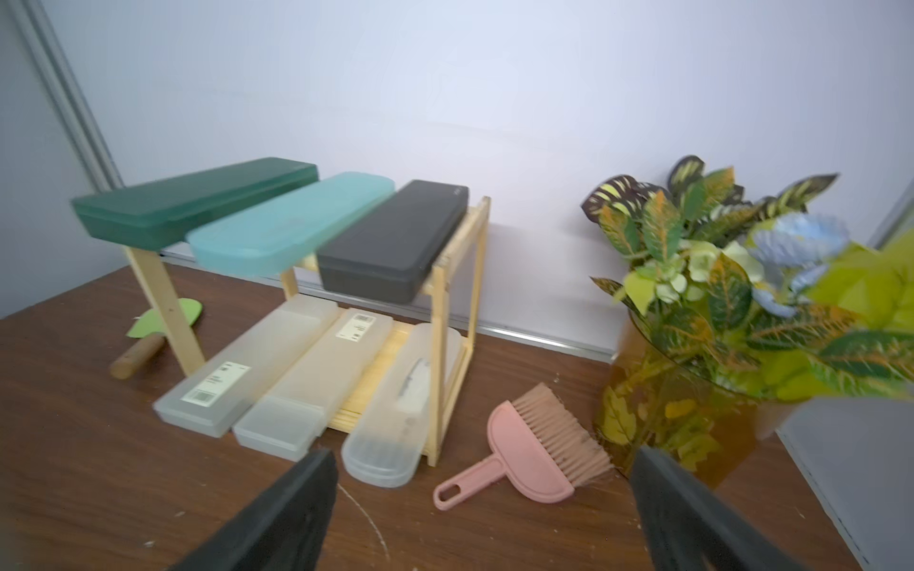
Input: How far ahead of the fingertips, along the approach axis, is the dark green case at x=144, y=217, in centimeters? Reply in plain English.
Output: To be level with the dark green case at x=144, y=217, the gripper must still advance 16.8 centimeters.
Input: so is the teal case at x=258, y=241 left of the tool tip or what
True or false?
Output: true
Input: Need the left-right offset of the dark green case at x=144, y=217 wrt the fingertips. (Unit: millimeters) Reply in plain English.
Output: The lateral move that lines the hand up with the dark green case at x=144, y=217 is 241 millimeters left.
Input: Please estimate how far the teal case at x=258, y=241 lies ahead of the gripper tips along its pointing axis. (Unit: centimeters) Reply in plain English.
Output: The axial distance from the jaws to the teal case at x=258, y=241 is 15.9 centimeters.
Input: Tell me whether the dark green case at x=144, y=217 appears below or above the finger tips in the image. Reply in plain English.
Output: The dark green case at x=144, y=217 appears above the finger tips in the image.
